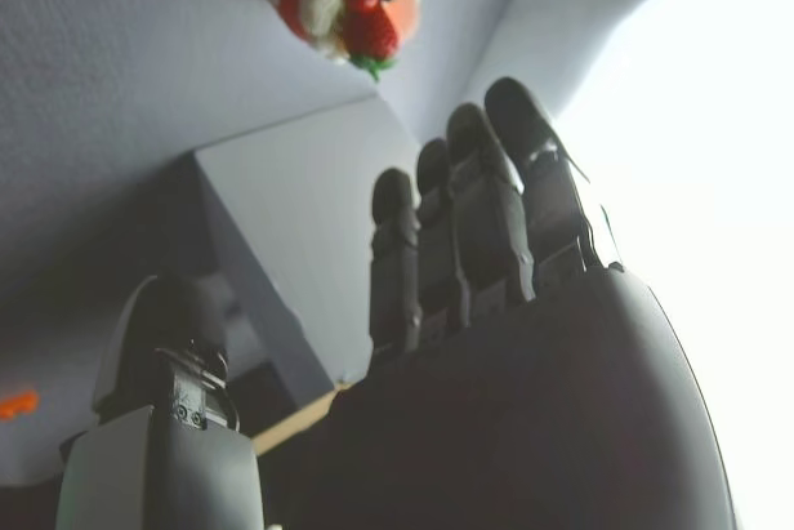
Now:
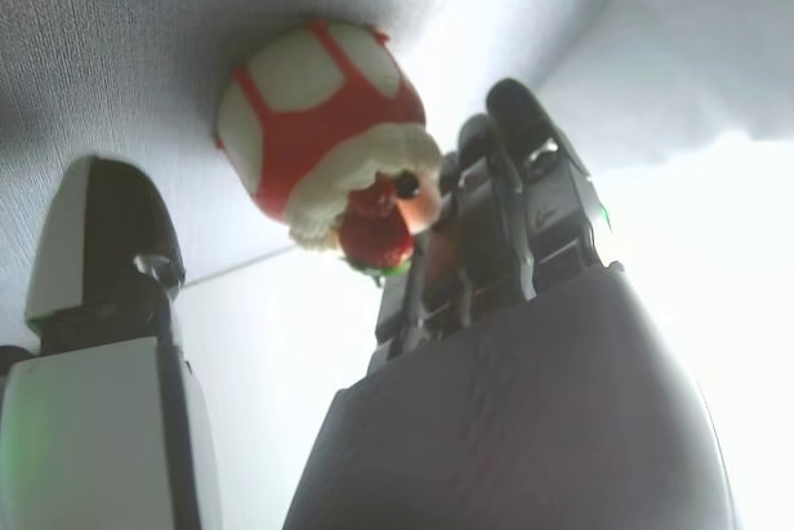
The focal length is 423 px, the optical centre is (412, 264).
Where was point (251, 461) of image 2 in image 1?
[299, 248]
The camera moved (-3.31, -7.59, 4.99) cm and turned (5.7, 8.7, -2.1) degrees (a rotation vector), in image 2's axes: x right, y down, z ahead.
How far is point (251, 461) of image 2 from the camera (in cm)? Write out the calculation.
Same point in image 1: (299, 248)
Lens distortion: small
Without the rotation = (299, 248) rotated by (-5.7, -8.7, 2.1) degrees = (226, 285)
Shift in y = 285 - 461 = -176 px
Pixels from centre = 285 - 264 = 21 px
Depth = (focal length × move down - pixels from centre × move ahead) / shift = (423 × (-7.59) - 21 × 4.99) / (-176) = (-3210.57 - 104.79) / (-176) = -3315.36 / (-176) = 18.8 cm
